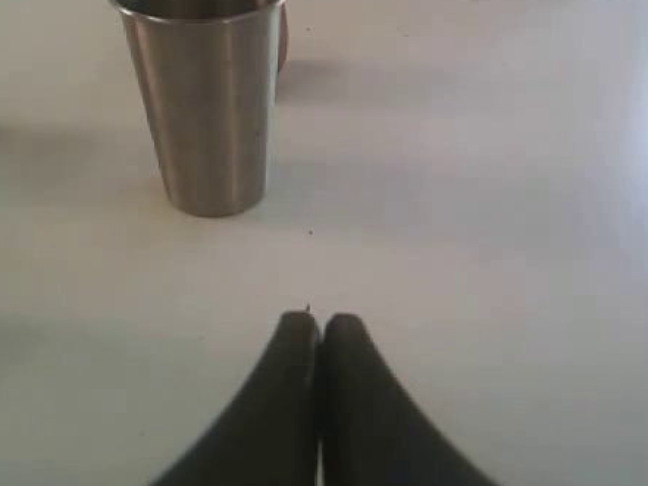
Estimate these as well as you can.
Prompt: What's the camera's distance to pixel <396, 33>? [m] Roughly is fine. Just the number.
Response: 0.62

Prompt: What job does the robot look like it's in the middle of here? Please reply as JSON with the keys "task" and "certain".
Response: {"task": "unclear; possibly approaching something on the table", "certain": false}

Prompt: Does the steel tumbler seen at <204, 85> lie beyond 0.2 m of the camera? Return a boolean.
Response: true

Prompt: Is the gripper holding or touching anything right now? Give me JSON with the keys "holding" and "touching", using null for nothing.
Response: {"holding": null, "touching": null}

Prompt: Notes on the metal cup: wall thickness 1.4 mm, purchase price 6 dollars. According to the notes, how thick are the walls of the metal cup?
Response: The notes say its walls are 1.4 mm thick.

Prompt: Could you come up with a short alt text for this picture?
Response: Dark gripper facing a metal cup on a pale tabletop

